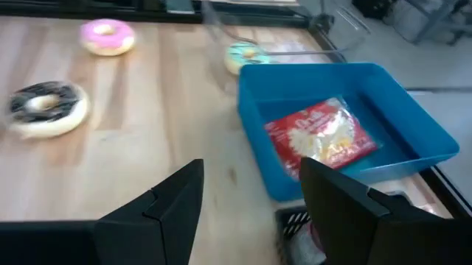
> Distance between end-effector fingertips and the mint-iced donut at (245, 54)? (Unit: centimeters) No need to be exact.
33 centimeters away.
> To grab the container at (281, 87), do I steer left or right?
It's right for the container at (281, 87).
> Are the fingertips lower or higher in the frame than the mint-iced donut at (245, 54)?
In the frame, the fingertips appear lower than the mint-iced donut at (245, 54).
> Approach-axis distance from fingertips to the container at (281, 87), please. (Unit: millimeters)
286 millimeters in the pointing direction.
